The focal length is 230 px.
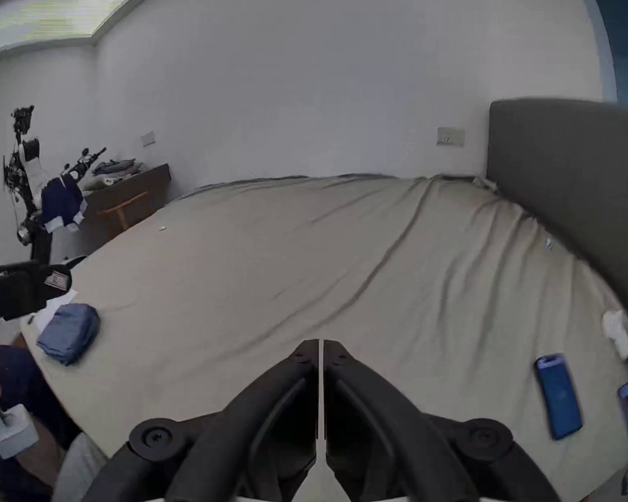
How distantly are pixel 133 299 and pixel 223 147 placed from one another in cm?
125.4

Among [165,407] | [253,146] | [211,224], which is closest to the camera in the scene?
[165,407]

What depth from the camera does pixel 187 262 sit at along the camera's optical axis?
2.058 ft

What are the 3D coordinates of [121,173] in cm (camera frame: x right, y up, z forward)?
(-144.1, 56.5, 128.7)

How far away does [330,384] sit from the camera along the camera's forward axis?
8.3 centimetres

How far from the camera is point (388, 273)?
503 mm

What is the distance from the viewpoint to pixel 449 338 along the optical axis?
1.082 ft

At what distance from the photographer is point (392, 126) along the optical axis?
1.153m

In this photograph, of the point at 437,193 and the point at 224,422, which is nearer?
the point at 224,422

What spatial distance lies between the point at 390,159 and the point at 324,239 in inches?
34.69

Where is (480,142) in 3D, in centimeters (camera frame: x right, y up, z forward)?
(98.6, 64.8, 105.1)

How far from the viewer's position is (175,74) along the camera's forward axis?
1164 mm

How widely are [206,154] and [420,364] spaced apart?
1.718 metres

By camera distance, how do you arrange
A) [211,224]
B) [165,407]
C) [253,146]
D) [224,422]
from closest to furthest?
[224,422] → [165,407] → [211,224] → [253,146]

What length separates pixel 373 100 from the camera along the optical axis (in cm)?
110.1

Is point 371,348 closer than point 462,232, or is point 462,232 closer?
point 371,348

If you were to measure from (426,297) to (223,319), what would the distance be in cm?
40.2

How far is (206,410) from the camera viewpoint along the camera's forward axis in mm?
262

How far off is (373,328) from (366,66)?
132.4cm

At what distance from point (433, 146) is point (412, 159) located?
151mm

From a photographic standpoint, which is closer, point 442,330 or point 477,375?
point 477,375

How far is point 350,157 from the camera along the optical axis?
51.42 inches

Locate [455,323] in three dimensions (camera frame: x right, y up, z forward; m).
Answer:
(0.251, -0.132, 0.353)
